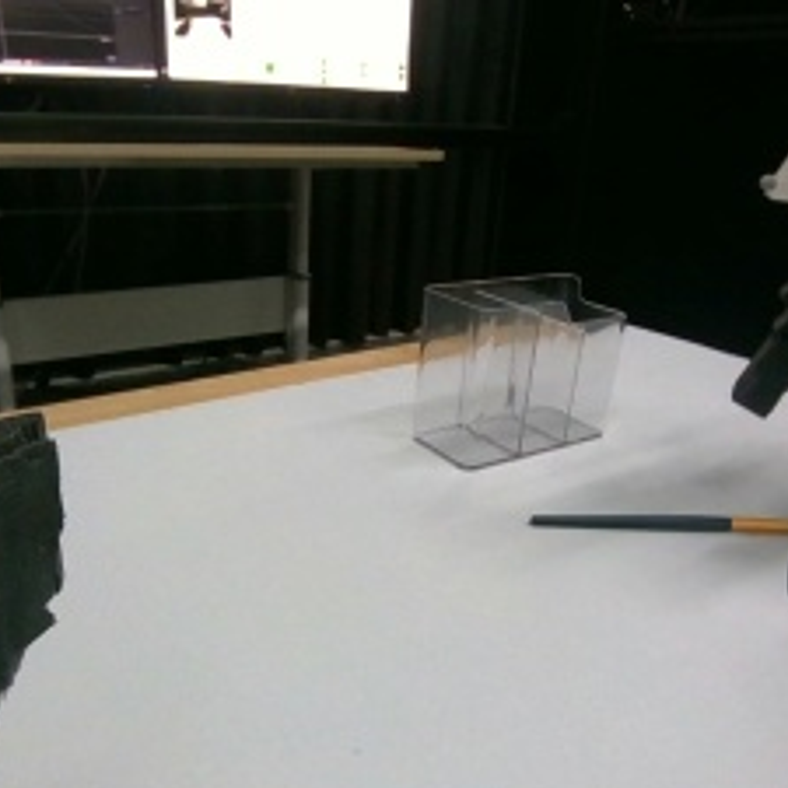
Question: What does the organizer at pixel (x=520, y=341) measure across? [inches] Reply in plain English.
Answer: About 5.2 inches across.

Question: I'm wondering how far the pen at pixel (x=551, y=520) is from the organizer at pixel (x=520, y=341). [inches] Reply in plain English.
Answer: The distance is about 4.3 inches.

